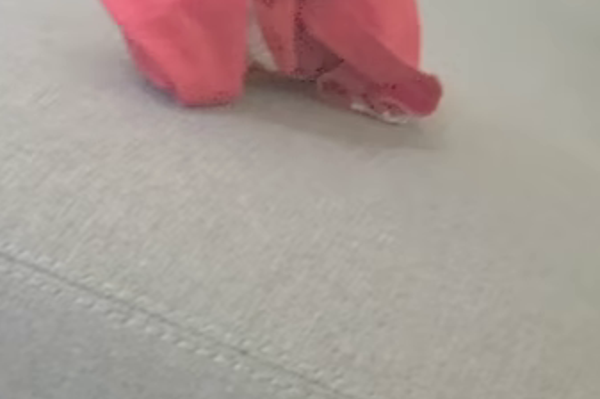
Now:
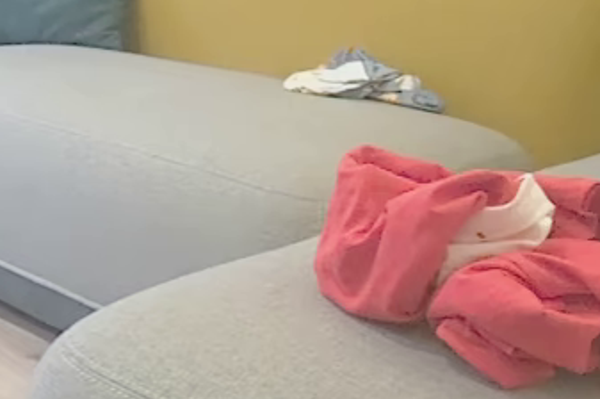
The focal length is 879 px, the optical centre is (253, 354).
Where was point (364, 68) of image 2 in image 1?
out of view
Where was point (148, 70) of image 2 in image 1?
out of view
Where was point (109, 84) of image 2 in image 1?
out of view
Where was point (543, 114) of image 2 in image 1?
out of view
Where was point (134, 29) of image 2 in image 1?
out of view
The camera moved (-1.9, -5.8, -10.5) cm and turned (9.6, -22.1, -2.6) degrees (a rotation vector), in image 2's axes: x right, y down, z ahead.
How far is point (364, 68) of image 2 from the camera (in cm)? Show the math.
Match in image 1: out of view, so can't triangulate
Depth: about 134.1 cm
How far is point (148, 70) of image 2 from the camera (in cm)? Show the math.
Match in image 1: out of view, so can't triangulate
Depth: about 145.1 cm
